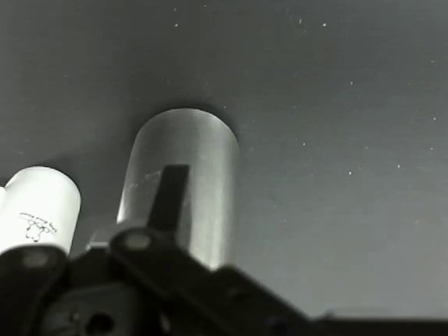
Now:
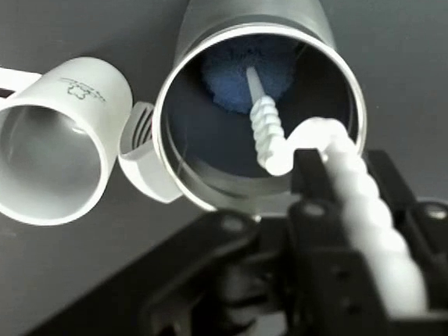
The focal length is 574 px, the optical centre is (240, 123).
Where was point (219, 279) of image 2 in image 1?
on the gripper
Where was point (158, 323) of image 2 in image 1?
on the gripper
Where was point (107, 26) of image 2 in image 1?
[63, 145]
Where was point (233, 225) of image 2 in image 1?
on the gripper
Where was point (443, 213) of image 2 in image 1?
on the gripper
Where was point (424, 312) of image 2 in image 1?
on the gripper
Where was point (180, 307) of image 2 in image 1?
on the gripper
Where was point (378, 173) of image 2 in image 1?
on the gripper
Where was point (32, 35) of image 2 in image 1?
out of view
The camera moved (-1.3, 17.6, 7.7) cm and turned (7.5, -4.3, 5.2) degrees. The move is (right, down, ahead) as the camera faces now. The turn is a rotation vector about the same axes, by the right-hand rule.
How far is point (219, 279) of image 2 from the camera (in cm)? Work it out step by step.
Match in image 1: it moves with the camera, so can't triangulate
Depth: about 11.2 cm
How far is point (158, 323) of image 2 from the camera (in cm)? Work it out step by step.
Match in image 1: it moves with the camera, so can't triangulate
Depth: about 9.4 cm
